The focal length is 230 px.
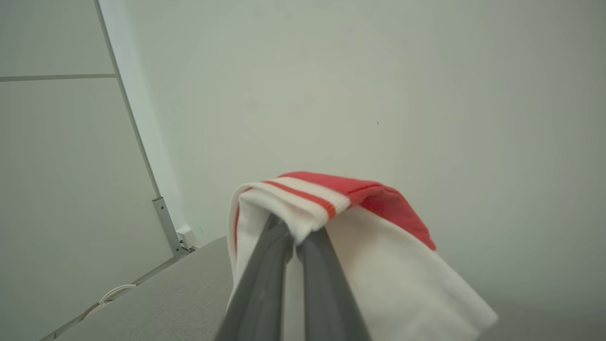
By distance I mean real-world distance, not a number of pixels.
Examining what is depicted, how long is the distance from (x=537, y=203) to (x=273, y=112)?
0.565 meters

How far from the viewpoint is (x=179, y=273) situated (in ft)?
1.550

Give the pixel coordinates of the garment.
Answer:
(378, 265)

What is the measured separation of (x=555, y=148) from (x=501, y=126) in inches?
3.06

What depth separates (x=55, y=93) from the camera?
0.709 m

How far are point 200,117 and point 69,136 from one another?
0.459 m

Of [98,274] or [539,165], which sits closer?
[539,165]

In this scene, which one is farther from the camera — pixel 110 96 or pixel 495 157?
pixel 110 96

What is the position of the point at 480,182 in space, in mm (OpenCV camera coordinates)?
(302, -7, 385)

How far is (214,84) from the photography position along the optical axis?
0.690 meters

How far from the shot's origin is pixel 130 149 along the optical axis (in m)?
0.897

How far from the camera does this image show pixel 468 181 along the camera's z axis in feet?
1.293

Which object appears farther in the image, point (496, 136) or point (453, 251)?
point (453, 251)

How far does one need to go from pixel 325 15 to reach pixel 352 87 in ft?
0.503

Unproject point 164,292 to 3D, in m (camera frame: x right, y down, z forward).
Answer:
(-0.263, 0.200, 0.419)

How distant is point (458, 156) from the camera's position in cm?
39.3

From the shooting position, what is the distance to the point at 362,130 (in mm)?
479

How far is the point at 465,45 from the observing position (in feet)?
1.131
